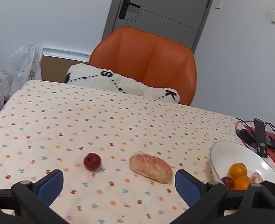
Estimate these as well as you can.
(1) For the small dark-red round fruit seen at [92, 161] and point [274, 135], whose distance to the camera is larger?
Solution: Point [274, 135].
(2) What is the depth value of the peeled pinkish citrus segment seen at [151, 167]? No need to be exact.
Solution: 29 cm.
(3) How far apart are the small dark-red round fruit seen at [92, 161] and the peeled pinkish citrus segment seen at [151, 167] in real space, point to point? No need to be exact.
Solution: 9 cm.
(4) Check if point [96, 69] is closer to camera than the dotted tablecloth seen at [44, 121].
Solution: Nope.
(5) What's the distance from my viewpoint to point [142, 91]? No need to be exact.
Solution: 80 cm.
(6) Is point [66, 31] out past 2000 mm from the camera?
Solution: Nope.
